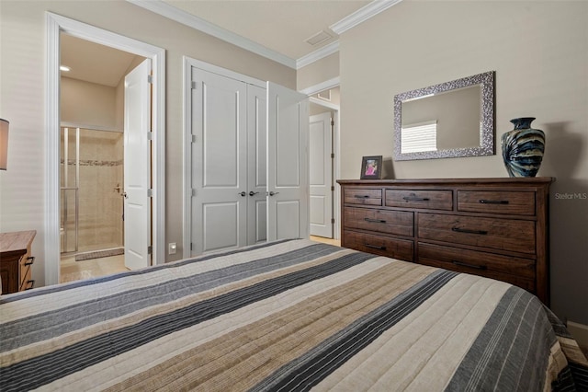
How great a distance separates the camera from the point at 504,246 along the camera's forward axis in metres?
1.72

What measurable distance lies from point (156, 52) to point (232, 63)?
3.06 feet

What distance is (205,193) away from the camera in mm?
3252

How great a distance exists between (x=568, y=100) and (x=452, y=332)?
2.04 m

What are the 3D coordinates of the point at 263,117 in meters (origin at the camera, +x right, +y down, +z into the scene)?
(-0.43, -1.09, 3.82)

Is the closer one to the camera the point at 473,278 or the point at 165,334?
the point at 165,334

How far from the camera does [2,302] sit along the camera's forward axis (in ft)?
2.85

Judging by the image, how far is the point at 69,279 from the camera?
3.03 metres

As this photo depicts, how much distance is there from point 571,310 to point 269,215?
2669 mm

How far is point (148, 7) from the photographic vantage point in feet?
9.23

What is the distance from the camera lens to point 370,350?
2.03 feet

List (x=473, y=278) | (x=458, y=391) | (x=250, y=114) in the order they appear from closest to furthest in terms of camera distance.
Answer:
(x=458, y=391)
(x=473, y=278)
(x=250, y=114)

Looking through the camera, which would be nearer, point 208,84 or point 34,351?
point 34,351

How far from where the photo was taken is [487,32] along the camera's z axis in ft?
7.04

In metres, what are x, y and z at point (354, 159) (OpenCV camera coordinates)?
(0.67, -0.40, 3.06)

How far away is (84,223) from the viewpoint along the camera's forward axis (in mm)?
4605

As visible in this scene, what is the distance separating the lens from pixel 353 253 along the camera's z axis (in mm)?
1482

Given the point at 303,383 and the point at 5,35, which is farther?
the point at 5,35

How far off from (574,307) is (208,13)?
4091 millimetres

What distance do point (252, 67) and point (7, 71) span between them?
2.41 meters

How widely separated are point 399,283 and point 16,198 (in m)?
2.88

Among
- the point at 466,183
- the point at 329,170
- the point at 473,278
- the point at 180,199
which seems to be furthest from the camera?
the point at 329,170

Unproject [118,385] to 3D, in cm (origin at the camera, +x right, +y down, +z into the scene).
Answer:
(-32, 35, 51)
